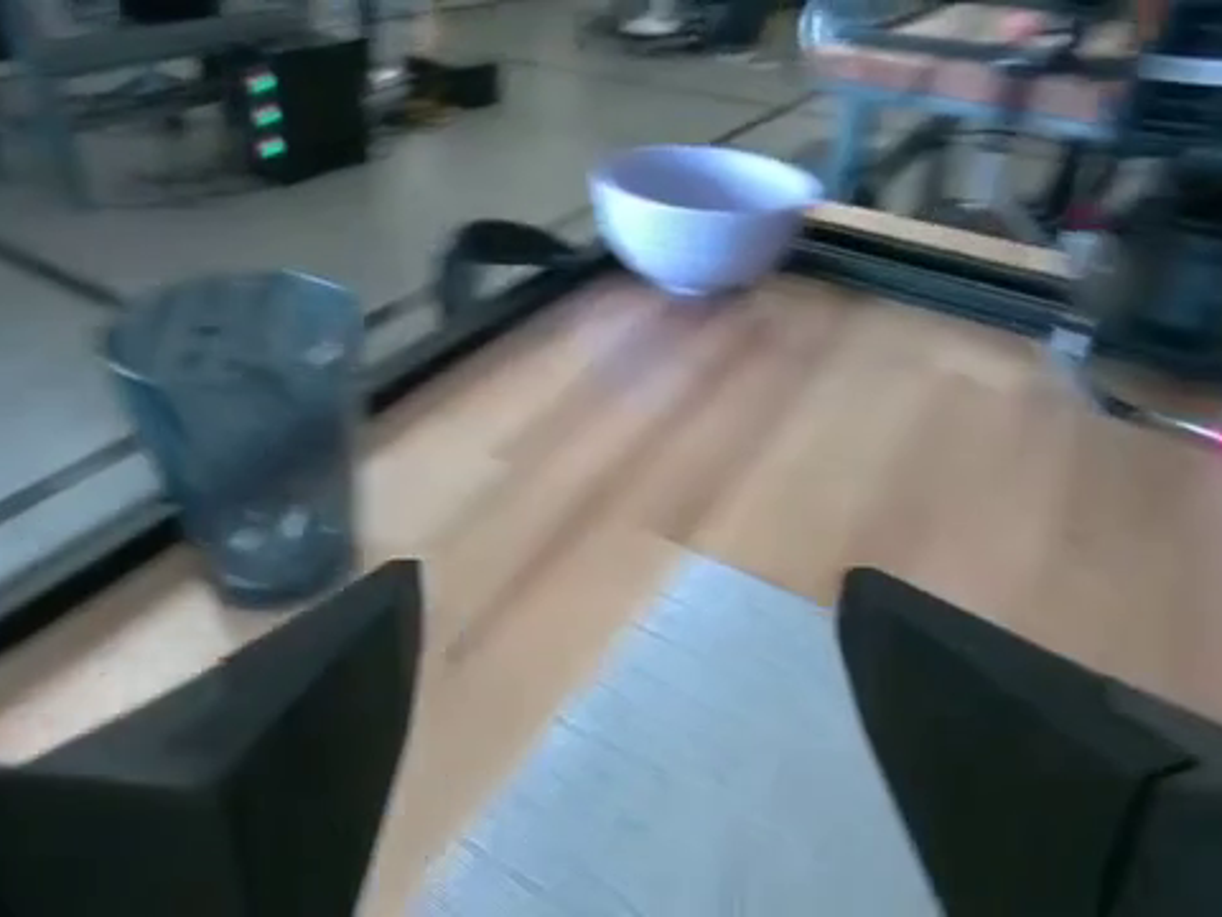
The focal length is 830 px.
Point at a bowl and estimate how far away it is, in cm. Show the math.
Position in the image: (678, 238)
Endpoints: (596, 221), (800, 221)
Apparent size = 800 - 596 = 204 px
True size ≈ 14.4 cm
Depth = focal length × true size / apparent size = 830 × 14.4 / 204 = 58.6 cm
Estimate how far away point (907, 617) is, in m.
0.09
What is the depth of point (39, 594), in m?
0.34
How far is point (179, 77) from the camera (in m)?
3.28
